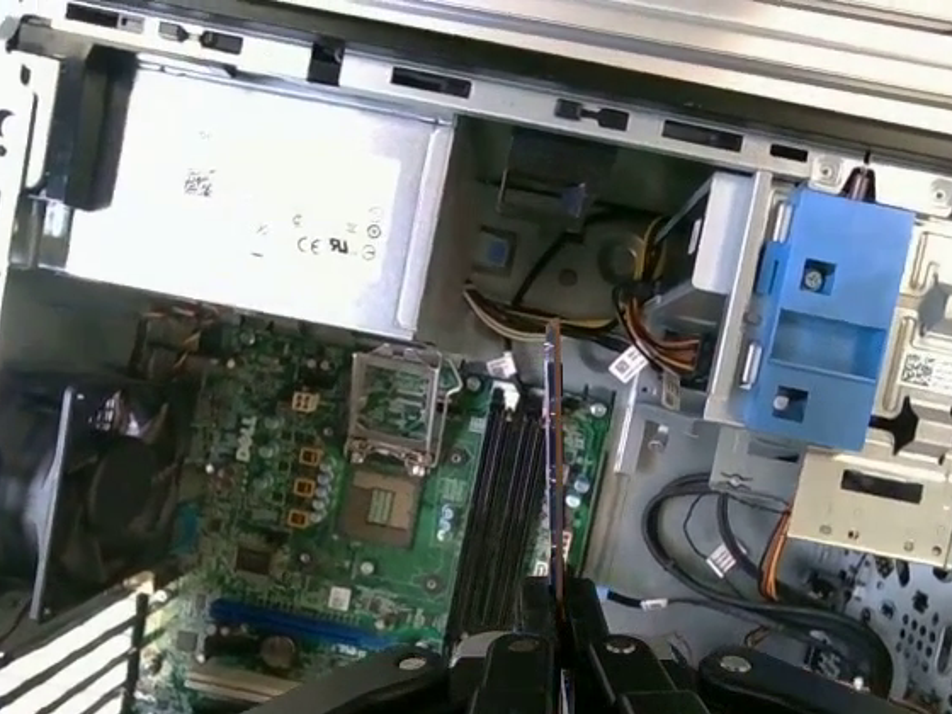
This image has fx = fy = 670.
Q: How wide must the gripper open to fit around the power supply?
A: ~7.5 cm
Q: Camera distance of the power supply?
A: ~23.6 cm
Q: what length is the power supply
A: ~11.5 cm
